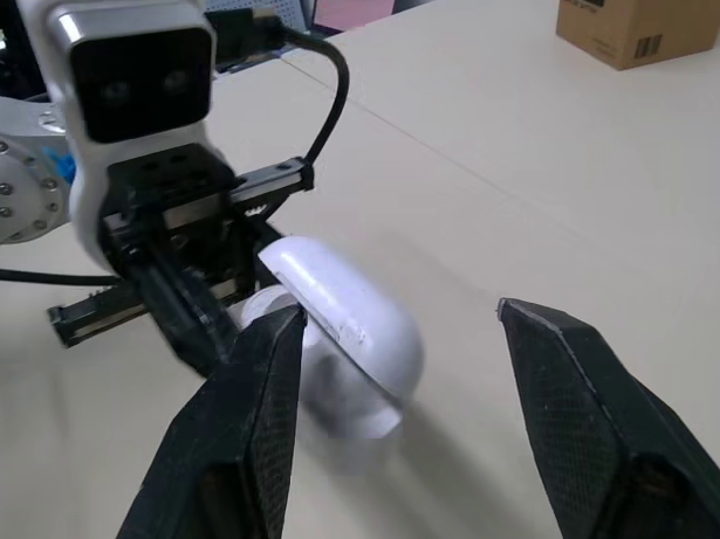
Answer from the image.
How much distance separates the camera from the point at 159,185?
15 cm
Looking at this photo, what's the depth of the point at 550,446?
8 cm
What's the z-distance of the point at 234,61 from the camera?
16 cm
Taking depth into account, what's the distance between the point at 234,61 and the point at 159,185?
5 cm
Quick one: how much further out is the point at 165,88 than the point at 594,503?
7 cm
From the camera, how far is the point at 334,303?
10 cm
